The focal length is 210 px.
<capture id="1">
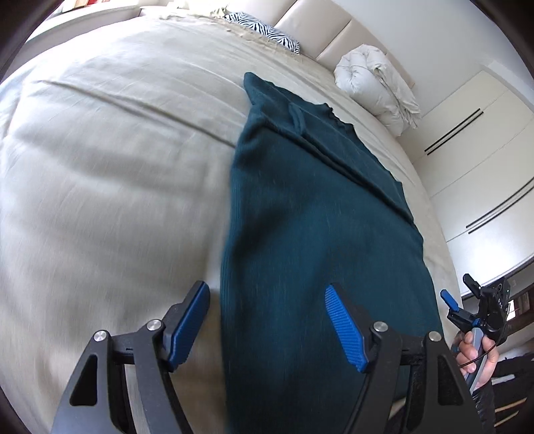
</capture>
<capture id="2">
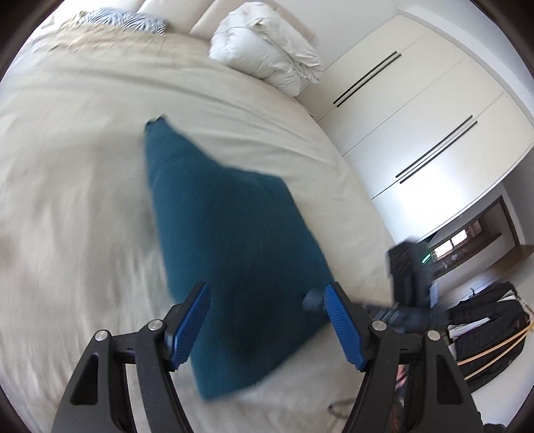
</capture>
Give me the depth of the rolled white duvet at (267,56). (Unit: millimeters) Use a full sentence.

The rolled white duvet at (267,56) appears at a camera distance of 793 mm.

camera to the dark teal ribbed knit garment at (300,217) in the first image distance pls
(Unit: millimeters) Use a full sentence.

Measured from the camera, the dark teal ribbed knit garment at (300,217) in the first image is 186 mm away.

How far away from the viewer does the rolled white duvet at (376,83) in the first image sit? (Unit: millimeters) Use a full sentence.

The distance between the lens and the rolled white duvet at (376,83) in the first image is 928 mm.

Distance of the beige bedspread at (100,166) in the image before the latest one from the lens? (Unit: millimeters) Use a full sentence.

The camera is separated from the beige bedspread at (100,166) in the image before the latest one by 96 mm.

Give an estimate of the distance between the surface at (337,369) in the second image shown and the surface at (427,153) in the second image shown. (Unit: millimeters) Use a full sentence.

Measured point to point, the surface at (337,369) in the second image shown and the surface at (427,153) in the second image shown are 1660 mm apart.

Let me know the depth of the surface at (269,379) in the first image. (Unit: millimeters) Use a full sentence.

The scene depth at the surface at (269,379) in the first image is 99 mm.

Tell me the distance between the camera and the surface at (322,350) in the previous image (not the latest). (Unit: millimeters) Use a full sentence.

Looking through the camera, the surface at (322,350) in the previous image (not the latest) is about 128 mm away.

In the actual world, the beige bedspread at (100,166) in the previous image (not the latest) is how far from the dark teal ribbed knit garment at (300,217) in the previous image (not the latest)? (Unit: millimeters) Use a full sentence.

The straight-line distance between the beige bedspread at (100,166) in the previous image (not the latest) and the dark teal ribbed knit garment at (300,217) in the previous image (not the latest) is 169 mm.

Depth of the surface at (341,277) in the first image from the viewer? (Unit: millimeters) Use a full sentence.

Relative to the camera, the surface at (341,277) in the first image sits at a depth of 176 mm.

